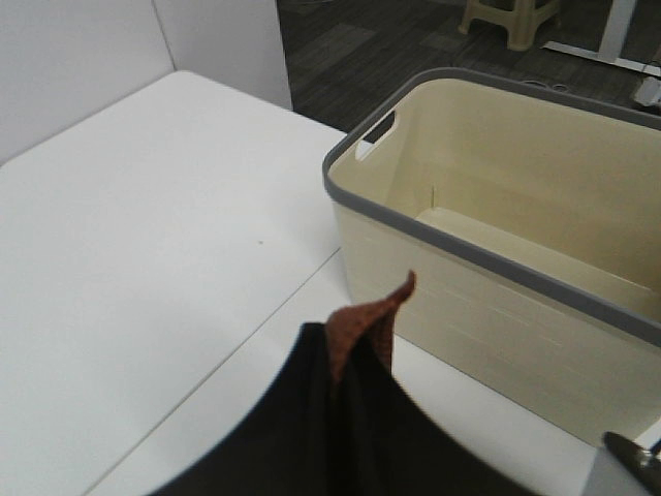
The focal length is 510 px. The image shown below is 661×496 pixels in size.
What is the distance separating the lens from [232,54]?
1.262 m

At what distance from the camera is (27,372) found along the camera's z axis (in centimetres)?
59.4

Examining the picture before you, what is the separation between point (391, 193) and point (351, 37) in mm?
2387

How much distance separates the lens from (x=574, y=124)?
1.786ft

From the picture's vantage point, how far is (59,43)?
34.80 inches

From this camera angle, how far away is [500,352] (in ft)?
1.581

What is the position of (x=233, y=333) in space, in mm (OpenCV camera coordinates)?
(-114, 130, 613)

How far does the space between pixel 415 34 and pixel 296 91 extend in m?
0.808

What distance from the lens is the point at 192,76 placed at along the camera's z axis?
1075mm

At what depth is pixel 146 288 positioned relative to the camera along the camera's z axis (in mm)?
673

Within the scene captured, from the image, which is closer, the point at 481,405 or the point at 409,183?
the point at 481,405

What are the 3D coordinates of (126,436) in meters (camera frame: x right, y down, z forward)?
(-0.209, 0.218, 0.532)

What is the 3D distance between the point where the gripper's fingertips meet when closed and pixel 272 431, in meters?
0.047

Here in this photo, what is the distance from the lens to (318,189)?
789 millimetres

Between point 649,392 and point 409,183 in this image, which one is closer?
point 649,392

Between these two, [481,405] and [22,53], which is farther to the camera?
[22,53]

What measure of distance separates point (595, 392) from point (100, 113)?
946 millimetres

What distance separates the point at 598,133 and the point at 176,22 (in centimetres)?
87.0

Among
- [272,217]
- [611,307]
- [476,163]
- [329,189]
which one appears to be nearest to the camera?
[611,307]

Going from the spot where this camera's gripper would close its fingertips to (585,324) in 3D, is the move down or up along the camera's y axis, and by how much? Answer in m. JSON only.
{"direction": "down", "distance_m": 0.042}

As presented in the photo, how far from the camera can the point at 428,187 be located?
27.83 inches

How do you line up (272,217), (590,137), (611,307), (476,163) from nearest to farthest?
(611,307), (590,137), (476,163), (272,217)

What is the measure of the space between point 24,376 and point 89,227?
0.243 m

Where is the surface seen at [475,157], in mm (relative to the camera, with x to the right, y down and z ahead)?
(186, -86, 646)

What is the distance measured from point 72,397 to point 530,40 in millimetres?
2635

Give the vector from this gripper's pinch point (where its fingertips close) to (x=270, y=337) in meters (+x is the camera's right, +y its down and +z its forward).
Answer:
(-0.069, 0.101, 0.485)

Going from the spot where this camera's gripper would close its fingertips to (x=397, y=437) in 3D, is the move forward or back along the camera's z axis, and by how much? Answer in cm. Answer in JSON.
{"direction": "back", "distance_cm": 4.8}
